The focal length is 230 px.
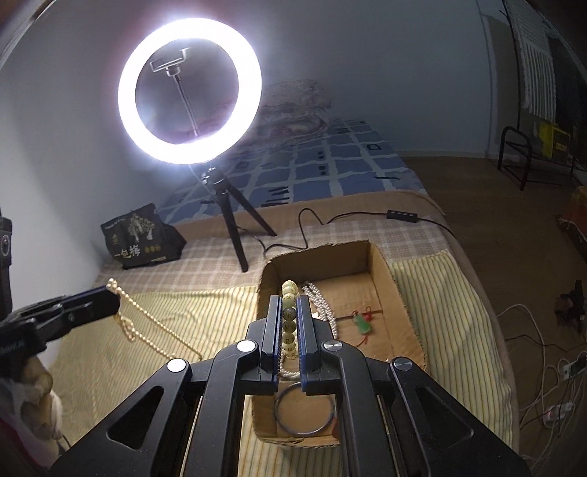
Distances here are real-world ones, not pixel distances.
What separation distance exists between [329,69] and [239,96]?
130.9 cm

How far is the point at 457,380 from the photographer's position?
0.184m

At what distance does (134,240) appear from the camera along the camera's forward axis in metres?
0.489

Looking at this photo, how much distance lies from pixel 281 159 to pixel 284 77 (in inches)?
31.50

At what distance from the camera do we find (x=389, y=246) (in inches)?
15.40

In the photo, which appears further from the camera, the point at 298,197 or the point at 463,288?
the point at 298,197

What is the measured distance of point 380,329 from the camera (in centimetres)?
27.4

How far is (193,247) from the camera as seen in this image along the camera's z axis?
537 millimetres

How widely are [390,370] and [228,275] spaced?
0.401 meters

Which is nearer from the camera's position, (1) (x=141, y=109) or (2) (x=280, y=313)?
(2) (x=280, y=313)

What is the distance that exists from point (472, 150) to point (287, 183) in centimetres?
170.4

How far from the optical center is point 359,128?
3.689 ft

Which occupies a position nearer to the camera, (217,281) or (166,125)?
(166,125)

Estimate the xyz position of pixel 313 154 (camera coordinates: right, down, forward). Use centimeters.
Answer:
(10.3, -37.4, 89.3)

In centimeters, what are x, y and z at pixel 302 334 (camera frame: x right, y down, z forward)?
(0.6, 3.7, 8.8)

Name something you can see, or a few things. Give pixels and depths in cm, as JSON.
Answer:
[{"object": "pale blue wall", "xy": [367, 73], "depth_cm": 111.7}]

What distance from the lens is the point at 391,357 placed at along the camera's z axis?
240mm

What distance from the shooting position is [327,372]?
0.231ft
